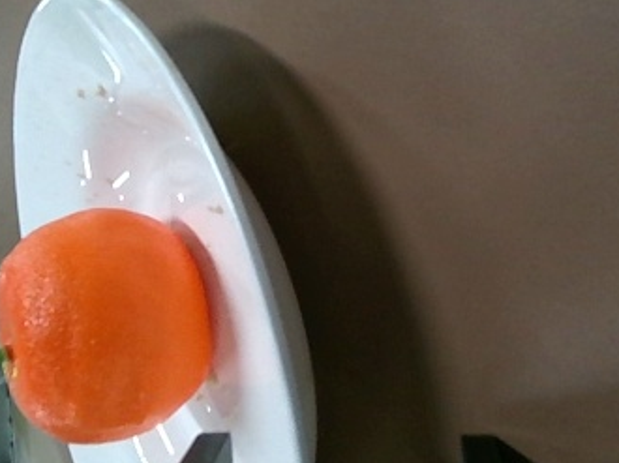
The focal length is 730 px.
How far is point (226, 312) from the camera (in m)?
0.228
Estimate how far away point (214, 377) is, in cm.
24.4
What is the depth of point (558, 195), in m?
0.127
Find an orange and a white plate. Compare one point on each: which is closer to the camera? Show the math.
Orange: pixel (102, 306), depth ≈ 20.8 cm
White plate: pixel (111, 128), depth ≈ 24.9 cm
Compare the depths: 20.8 < 24.9
Answer: orange
